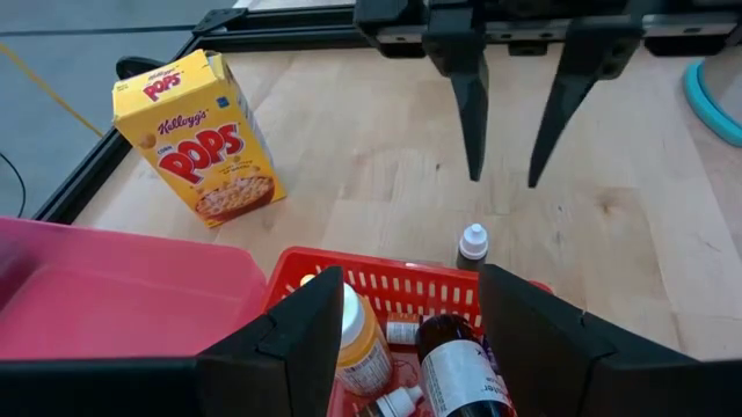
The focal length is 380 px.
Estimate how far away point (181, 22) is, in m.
2.59
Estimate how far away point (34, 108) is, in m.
2.17
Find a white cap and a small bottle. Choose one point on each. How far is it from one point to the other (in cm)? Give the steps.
White cap: at (472, 243), depth ≈ 22.8 cm
Small bottle: at (462, 383), depth ≈ 16.8 cm
Offset in the image plane ≈ 6.2 cm
Depth offset = 22.8 − 16.8 = 6.0 cm
Total distance = √(offset in the image plane² + depth offset²) = √(6.2² + 6.0²) = 8.6 cm
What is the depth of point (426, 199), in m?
0.30
